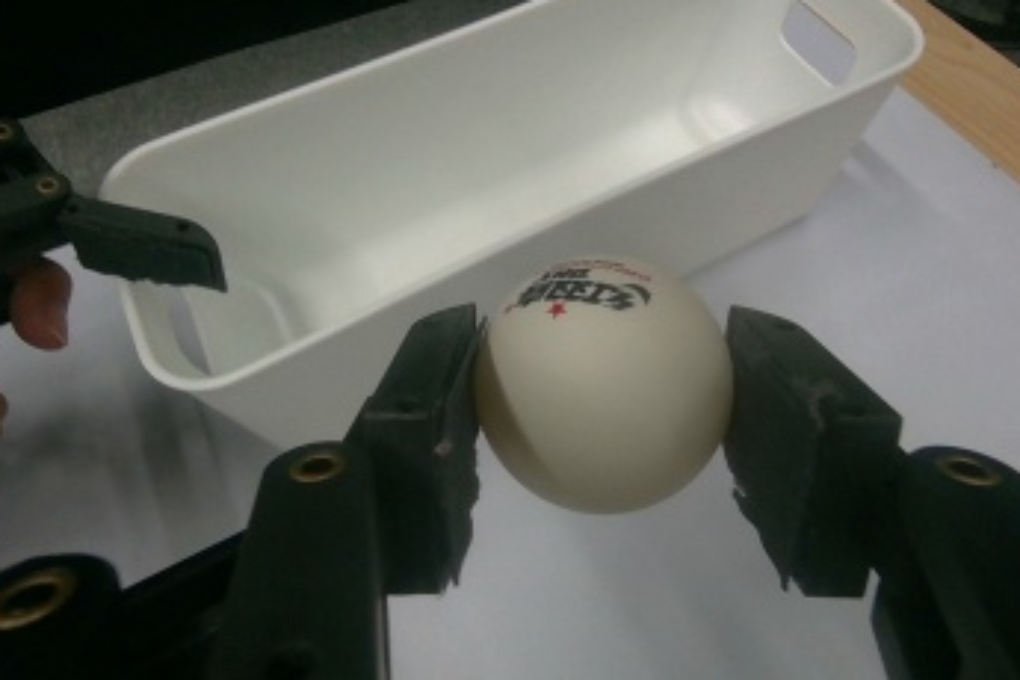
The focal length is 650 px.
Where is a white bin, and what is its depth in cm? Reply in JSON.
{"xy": [622, 122], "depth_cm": 32.6}
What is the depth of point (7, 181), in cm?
17.7
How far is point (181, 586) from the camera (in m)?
0.064
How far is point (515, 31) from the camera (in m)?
0.247
